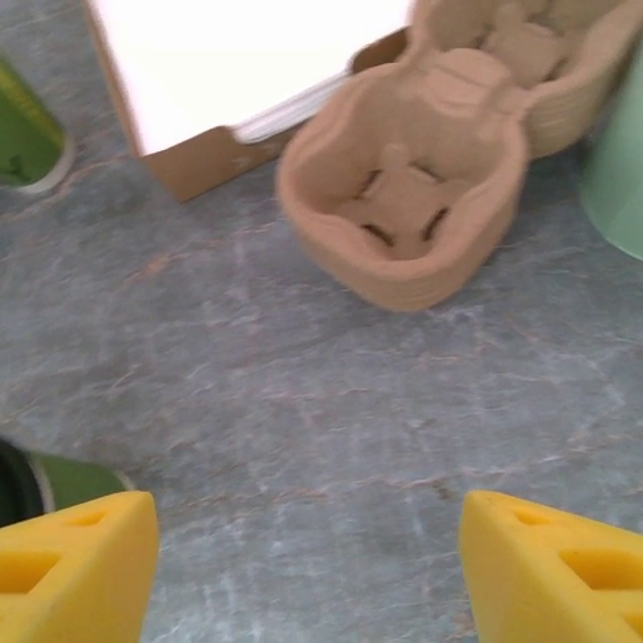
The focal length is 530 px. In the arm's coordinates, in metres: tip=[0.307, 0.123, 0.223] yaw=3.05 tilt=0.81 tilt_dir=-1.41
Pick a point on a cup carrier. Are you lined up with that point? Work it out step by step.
Cup carrier: pixel (421, 201)
Spot straight below the gripper: (402, 498)
Error right in the image ≈ 0.023 m
Error up in the image ≈ 0.153 m
Image right, in the arm's axes = (cos(yaw), sin(yaw)) = (cos(3.05), sin(3.05)) = (-0.996, 0.091)
Image up, in the arm's axes = (-sin(yaw), cos(yaw)) = (-0.091, -0.996)
Move = error right · image right + error up · image up = 0.023 · (-0.996, 0.091) + 0.153 · (-0.091, -0.996) = (-0.037, -0.150) m
Target = tip + move = (0.307, 0.123) + (-0.037, -0.150) = (0.270, -0.027) m
Distance to move = √((-0.037)² + (-0.150)²) = 0.154 m
Lined up (within 0.02 m)? 0.154 ≥ 0.02, so no
